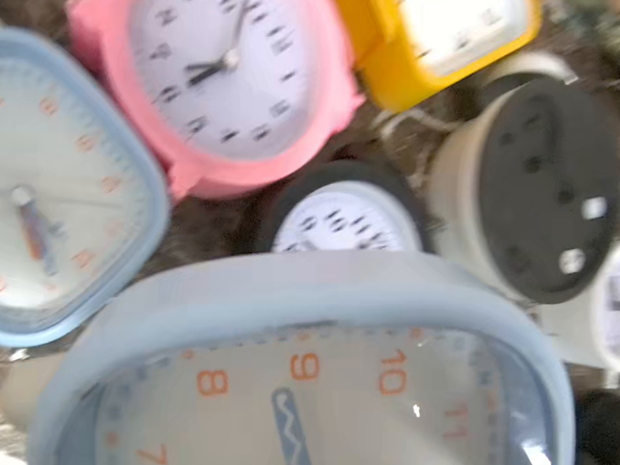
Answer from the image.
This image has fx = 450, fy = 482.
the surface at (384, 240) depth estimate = 9.7 inches.
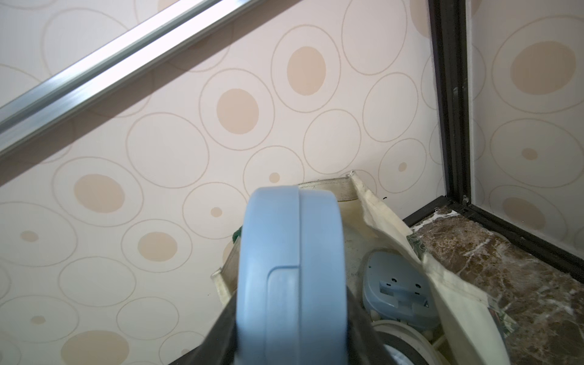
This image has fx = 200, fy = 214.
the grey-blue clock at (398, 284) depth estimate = 10.6 inches.
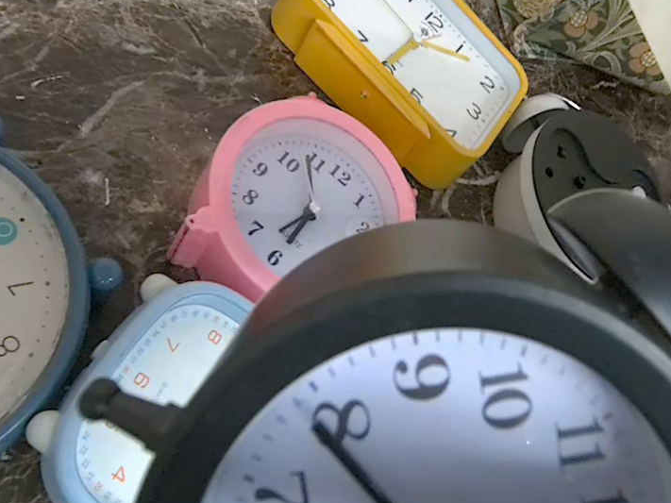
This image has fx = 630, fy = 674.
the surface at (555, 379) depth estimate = 3.0 inches.
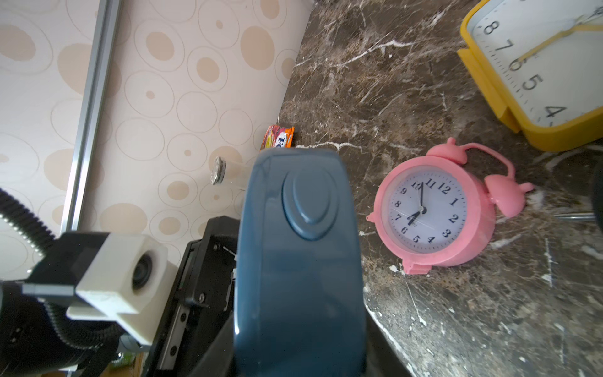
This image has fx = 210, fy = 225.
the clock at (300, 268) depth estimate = 2.8 inches.
